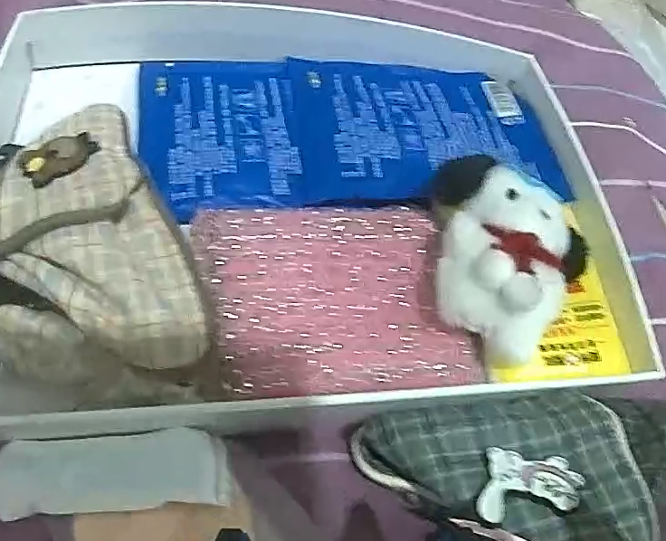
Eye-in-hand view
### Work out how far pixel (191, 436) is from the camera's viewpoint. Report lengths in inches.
I'd say 6.0 inches.

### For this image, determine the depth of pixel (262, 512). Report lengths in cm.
Around 14.6 centimetres.

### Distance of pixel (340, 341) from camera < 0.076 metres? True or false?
false

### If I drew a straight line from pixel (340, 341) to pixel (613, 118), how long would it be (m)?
Looks like 0.235 metres.

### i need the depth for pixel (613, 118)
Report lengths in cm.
It's about 29.9 centimetres away.

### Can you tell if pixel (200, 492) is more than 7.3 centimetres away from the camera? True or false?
true

